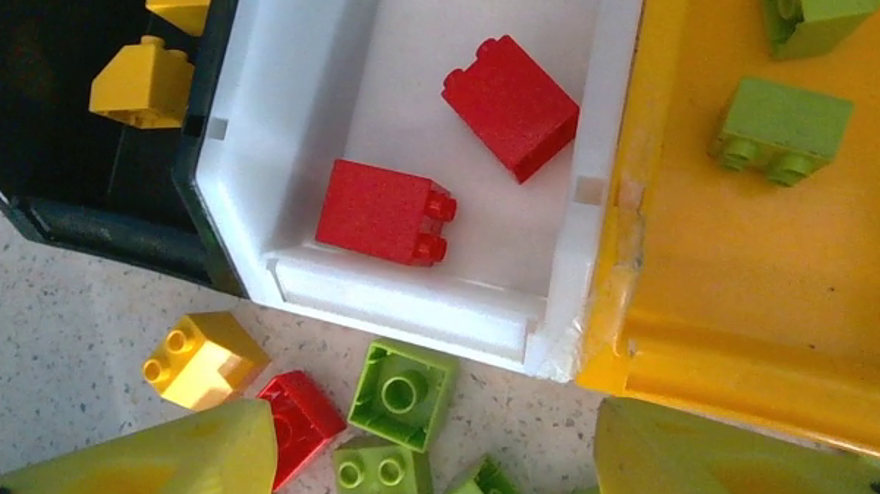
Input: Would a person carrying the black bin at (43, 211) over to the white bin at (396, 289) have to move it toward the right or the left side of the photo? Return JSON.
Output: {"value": "right"}
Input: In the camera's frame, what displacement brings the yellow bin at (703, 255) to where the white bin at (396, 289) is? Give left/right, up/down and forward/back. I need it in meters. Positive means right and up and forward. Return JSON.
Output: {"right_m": -0.108, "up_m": -0.010, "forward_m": -0.012}
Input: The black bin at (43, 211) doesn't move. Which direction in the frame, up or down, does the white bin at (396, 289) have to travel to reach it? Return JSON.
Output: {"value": "up"}
